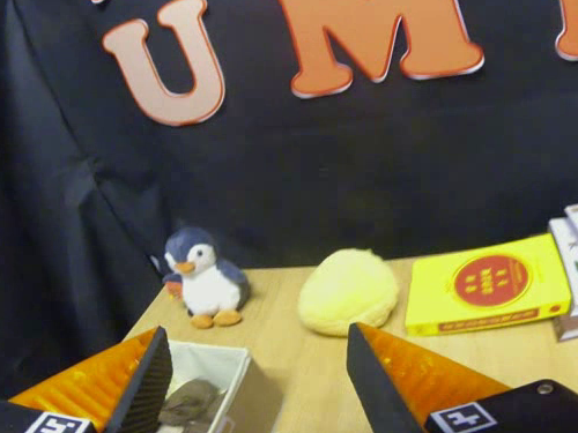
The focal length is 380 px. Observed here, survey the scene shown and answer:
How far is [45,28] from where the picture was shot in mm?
777

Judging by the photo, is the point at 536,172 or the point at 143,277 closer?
the point at 536,172

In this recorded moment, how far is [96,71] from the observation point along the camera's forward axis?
2.704 ft

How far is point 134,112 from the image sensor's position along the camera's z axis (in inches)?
34.34

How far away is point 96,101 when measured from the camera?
86.4cm

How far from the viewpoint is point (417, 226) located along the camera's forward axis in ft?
2.546

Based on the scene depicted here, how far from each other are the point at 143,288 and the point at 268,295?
526 mm

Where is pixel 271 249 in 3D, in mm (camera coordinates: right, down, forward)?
(-44, 99, 965)

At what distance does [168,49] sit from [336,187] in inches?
19.97

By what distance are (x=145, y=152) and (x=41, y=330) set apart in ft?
2.087

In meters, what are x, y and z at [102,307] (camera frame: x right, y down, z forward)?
(-0.523, 0.314, 0.965)

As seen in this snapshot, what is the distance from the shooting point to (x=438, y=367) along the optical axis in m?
0.114

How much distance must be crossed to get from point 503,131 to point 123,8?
87.3cm

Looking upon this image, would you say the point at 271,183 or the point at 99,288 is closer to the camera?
the point at 271,183

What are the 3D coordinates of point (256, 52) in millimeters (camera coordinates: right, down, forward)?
(-59, -362, 668)

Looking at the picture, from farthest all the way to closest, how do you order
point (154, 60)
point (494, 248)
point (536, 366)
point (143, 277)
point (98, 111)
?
point (143, 277) → point (98, 111) → point (154, 60) → point (494, 248) → point (536, 366)

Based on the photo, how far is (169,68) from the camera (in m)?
0.749

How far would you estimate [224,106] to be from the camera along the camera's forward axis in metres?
0.767

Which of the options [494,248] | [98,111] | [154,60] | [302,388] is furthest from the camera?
[98,111]

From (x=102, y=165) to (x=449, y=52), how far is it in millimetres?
906

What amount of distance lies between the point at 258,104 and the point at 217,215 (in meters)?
0.366

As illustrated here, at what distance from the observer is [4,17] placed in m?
0.723

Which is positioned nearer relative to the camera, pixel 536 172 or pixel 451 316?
pixel 451 316
